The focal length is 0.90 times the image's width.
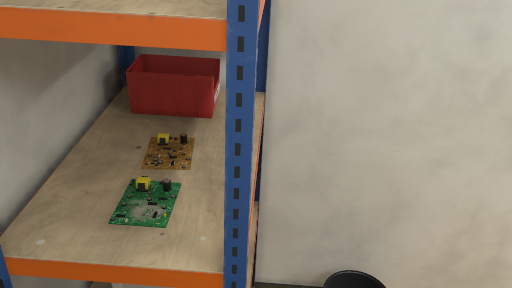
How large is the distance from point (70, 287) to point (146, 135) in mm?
440

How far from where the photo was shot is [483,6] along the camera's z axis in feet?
4.375

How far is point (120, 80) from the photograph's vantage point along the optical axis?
1.473 metres

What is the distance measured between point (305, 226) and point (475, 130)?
684 millimetres

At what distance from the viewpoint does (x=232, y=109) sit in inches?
24.57

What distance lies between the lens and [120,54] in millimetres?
1408

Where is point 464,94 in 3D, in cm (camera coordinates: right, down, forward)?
(66.0, -15.7, 146.5)

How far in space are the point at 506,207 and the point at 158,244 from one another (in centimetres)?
135.9

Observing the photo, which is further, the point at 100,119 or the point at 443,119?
the point at 443,119

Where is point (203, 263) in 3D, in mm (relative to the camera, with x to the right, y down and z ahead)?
(-90, 204, 793)

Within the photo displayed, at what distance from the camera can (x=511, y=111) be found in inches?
58.41

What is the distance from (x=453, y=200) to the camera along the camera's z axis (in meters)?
1.661

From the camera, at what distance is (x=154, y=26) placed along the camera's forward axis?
0.578m

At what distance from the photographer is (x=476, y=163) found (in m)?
1.582

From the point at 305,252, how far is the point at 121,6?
1.411 meters

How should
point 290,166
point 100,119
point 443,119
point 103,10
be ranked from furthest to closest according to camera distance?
1. point 290,166
2. point 443,119
3. point 100,119
4. point 103,10

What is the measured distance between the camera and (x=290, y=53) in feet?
4.709

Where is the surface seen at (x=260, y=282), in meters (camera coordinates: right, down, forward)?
(0.019, 0.571, 1.910)

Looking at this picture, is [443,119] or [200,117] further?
[443,119]

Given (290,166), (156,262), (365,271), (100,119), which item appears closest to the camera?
(156,262)

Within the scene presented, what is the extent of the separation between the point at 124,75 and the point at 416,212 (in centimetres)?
113.0

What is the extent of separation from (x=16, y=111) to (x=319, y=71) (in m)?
0.887

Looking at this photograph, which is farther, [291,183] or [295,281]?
[295,281]
